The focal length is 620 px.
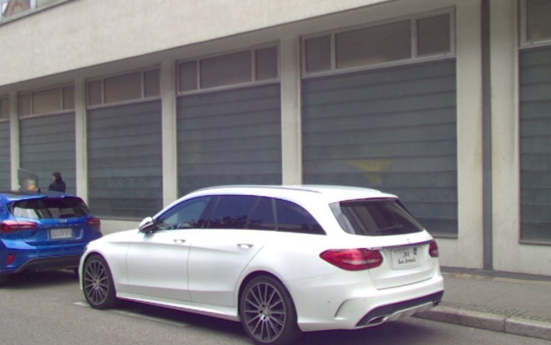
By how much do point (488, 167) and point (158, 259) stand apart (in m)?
5.02

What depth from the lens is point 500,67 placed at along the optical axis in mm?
8879

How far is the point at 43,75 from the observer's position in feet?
49.0

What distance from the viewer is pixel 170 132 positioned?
1340cm

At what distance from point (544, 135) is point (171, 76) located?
7.76 meters

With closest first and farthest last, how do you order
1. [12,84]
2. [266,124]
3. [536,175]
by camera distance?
1. [536,175]
2. [266,124]
3. [12,84]

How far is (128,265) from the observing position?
700 cm

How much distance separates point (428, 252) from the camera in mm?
5798

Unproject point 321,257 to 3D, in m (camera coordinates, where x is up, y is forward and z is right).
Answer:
(-0.70, 5.23, 0.38)

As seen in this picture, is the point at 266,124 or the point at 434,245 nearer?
the point at 434,245

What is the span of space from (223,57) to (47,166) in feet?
22.1

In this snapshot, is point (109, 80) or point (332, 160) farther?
point (109, 80)

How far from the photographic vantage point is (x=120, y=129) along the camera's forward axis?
14.7m

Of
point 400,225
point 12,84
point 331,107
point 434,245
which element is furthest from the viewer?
point 12,84

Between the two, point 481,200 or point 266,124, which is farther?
point 266,124

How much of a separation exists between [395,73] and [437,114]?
99 centimetres

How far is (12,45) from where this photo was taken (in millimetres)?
15880

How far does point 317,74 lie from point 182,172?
3.97 meters

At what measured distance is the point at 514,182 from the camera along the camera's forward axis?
8.78 meters

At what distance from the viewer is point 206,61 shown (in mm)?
13234

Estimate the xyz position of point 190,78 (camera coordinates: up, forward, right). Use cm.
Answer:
(197, 1340, -185)

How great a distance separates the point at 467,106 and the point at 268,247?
16.0ft

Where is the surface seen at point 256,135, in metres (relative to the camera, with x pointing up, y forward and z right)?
(0.68, 11.89, -0.37)
